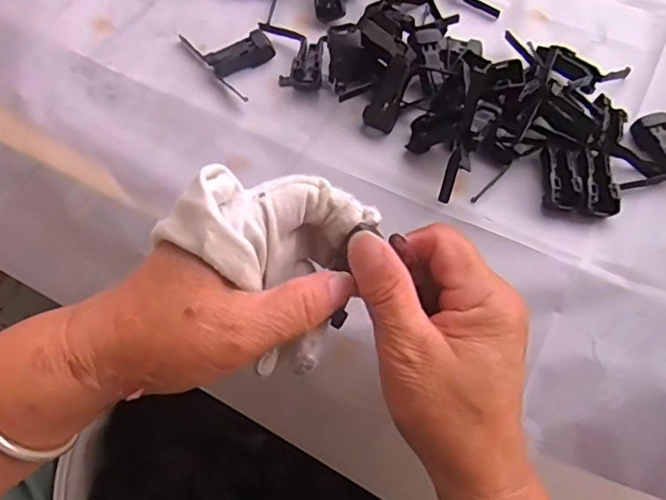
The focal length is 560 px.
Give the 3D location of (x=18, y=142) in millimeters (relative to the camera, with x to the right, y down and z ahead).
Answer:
(-208, -71, 368)

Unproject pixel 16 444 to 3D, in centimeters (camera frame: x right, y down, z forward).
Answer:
(-12.9, 7.9, 22.7)

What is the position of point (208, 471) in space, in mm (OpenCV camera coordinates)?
(-107, 191, 481)

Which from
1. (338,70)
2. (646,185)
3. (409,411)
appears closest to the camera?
(409,411)

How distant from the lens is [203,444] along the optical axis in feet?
1.60

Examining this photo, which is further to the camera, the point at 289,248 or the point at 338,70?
the point at 338,70

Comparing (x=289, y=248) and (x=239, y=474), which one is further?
(x=239, y=474)

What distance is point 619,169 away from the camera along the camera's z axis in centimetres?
35.9

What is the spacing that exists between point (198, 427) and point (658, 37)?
48.3 cm

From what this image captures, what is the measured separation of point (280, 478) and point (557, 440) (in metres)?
0.27

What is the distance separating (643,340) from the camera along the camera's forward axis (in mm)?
296

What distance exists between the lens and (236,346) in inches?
8.31

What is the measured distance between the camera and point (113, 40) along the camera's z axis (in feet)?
1.35

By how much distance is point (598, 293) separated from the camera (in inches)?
12.52

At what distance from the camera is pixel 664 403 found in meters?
0.28

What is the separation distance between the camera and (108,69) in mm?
400

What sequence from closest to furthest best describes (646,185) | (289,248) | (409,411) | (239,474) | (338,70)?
(409,411)
(289,248)
(646,185)
(338,70)
(239,474)

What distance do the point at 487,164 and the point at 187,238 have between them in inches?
8.54

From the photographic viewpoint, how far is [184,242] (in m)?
0.21

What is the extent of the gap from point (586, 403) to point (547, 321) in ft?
0.16

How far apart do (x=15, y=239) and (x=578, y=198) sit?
359 millimetres

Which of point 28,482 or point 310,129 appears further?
point 28,482
